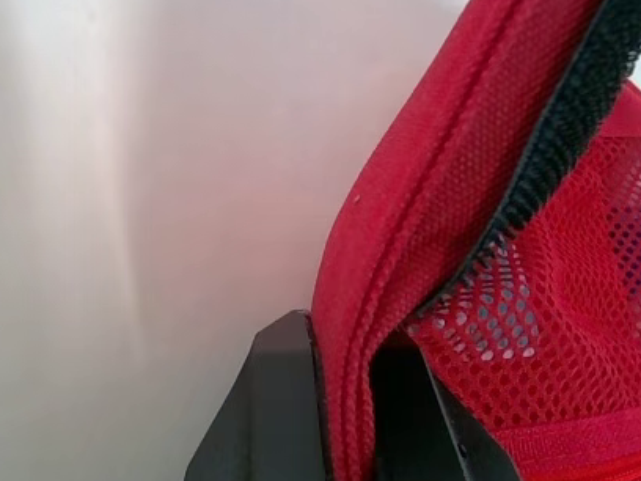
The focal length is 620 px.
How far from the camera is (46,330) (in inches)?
2.94

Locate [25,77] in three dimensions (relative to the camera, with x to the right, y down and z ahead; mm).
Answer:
(-39, -22, 80)

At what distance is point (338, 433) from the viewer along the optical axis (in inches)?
2.41

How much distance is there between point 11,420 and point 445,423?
0.050 metres

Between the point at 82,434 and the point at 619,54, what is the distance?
7.7 cm

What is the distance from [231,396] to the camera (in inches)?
2.64

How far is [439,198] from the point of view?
0.221 feet

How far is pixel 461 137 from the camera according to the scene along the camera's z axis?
6.6 centimetres

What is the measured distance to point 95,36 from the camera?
8.9 cm

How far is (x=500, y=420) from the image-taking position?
0.353 feet

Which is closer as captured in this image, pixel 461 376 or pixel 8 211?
pixel 8 211

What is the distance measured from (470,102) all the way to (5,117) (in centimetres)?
5.7

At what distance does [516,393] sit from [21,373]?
8.0 centimetres

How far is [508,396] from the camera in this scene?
10.8 centimetres

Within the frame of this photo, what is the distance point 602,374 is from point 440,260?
70mm

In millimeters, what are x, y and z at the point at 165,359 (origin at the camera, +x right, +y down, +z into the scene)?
(-22, 17, 85)

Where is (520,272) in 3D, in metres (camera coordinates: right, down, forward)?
(0.037, 0.006, 0.118)

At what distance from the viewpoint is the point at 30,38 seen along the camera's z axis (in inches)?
3.22

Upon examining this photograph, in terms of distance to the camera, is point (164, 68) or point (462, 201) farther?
point (164, 68)

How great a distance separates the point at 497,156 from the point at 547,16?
15 mm

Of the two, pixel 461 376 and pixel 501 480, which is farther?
pixel 461 376
